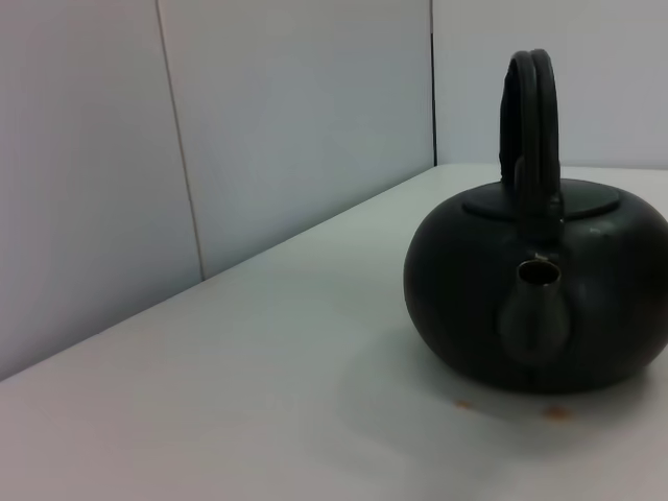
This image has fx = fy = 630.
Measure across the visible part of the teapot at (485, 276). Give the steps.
Real size ~ 11.7 cm
Edges: (415, 327), (612, 187)
Size in pixels = sqrt((612 - 415)**2 + (327 - 187)**2) = 242 px
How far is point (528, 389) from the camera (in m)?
0.302
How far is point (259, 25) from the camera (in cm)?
53.2
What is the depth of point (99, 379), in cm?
37.4
